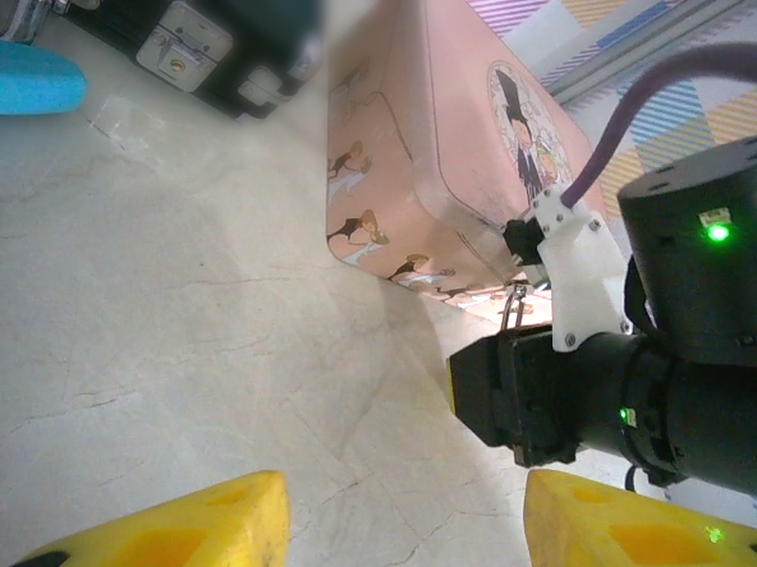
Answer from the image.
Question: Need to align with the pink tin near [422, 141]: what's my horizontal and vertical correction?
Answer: Right 1.0 centimetres, then up 3.7 centimetres

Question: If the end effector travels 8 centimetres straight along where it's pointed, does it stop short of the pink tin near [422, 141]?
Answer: Yep

